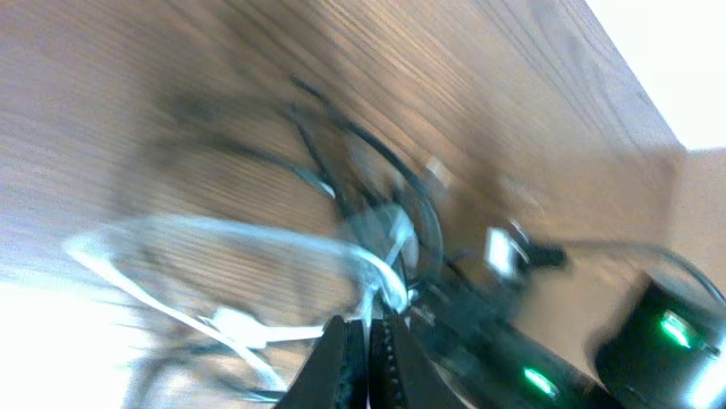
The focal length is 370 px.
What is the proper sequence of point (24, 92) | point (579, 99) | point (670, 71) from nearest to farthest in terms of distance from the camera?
1. point (24, 92)
2. point (579, 99)
3. point (670, 71)

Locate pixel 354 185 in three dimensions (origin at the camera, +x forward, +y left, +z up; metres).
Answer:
(0.294, 0.009, 0.016)

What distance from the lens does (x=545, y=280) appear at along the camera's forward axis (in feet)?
1.520

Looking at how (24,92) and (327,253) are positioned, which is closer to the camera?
(24,92)

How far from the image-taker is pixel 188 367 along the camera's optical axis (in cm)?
22.8

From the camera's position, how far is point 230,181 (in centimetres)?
23.9

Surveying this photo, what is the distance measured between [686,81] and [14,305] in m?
0.870

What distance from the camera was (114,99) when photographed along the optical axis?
20.1cm

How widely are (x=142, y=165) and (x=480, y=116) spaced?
0.309 m

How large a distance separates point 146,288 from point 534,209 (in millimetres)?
407

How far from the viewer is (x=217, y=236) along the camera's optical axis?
0.771 feet

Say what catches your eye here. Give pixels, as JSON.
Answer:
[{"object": "thin white cord", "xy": [237, 327]}]

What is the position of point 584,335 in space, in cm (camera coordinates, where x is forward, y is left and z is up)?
(53.3, -32.0, -19.0)

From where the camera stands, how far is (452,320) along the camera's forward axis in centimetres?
21.3

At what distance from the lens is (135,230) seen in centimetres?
20.9

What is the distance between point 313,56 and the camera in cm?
27.0

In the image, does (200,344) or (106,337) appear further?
(200,344)

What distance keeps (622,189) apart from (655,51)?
218 millimetres
